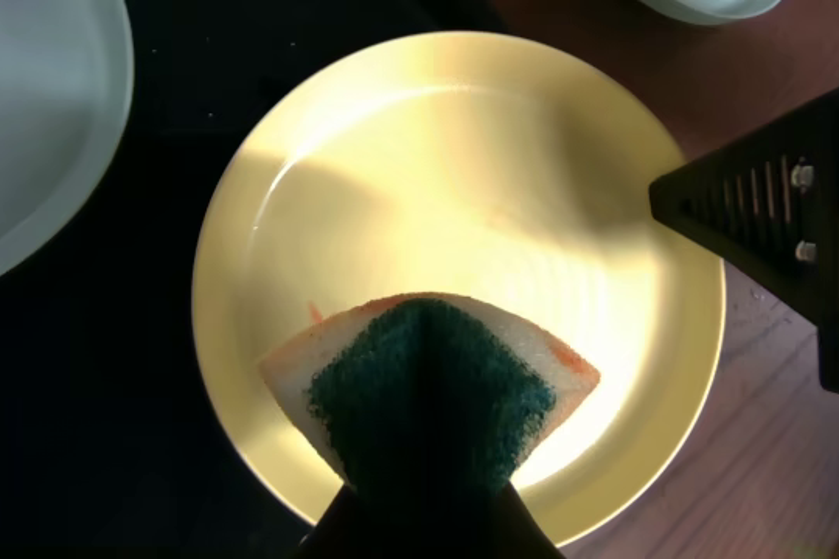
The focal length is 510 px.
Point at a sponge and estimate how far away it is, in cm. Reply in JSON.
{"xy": [426, 385], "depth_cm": 7.1}
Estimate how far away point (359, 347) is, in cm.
7.4
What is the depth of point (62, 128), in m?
0.17
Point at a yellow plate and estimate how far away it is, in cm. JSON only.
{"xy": [443, 171], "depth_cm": 18.8}
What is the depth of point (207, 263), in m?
0.17
